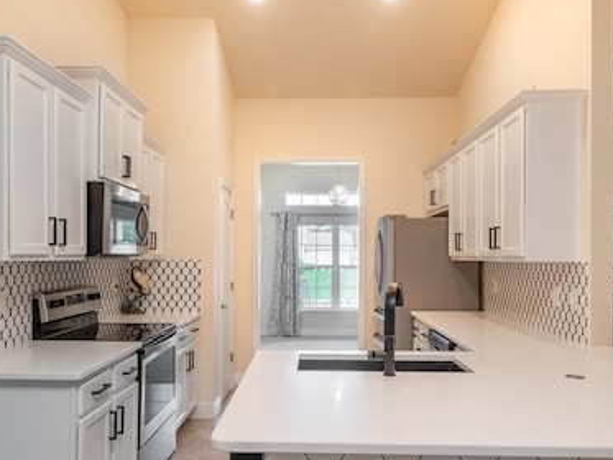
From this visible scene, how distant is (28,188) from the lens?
8.06 feet

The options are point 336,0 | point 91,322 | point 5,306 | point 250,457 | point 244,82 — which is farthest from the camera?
point 244,82

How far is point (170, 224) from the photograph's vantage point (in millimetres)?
4699

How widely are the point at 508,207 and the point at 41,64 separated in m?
2.56

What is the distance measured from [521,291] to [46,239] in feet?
9.98

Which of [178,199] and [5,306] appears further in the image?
[178,199]

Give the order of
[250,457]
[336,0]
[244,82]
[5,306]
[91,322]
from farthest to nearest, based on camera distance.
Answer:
[244,82], [336,0], [91,322], [5,306], [250,457]

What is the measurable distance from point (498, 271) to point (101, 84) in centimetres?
319

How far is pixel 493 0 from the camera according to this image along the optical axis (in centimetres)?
456

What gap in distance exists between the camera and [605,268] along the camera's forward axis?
9.26 ft

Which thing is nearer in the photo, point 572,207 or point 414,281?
point 572,207

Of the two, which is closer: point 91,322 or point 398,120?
point 91,322

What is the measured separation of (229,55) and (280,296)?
189 inches

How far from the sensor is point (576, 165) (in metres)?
2.93

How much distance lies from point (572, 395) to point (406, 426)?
72 centimetres

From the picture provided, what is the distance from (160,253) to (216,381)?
1209 mm

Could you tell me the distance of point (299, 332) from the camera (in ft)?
29.7

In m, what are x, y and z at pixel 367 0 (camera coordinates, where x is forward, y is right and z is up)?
(4.57, 0.50, 1.90)

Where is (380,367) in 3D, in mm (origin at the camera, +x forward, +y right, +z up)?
(2351, 317, -592)

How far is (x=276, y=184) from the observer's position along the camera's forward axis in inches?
365

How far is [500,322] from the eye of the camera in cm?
397

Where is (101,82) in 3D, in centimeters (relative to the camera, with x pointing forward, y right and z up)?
(317, -121, 86)

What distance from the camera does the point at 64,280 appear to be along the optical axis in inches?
138
